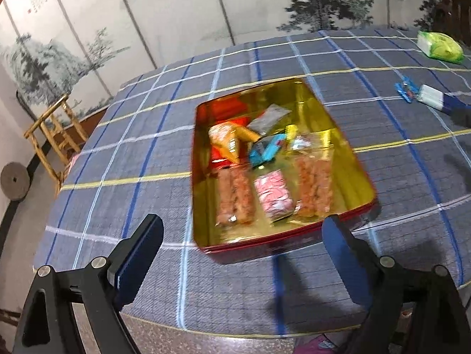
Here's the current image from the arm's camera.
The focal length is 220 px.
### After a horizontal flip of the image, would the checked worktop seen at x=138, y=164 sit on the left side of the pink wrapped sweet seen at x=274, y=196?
no

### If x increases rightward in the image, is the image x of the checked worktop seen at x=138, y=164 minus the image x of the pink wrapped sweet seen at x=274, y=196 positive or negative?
negative

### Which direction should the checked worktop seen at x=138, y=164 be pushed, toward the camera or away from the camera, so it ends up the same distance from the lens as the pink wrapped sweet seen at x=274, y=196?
toward the camera

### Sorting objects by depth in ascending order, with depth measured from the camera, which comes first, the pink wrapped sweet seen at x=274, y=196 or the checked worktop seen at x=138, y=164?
the pink wrapped sweet

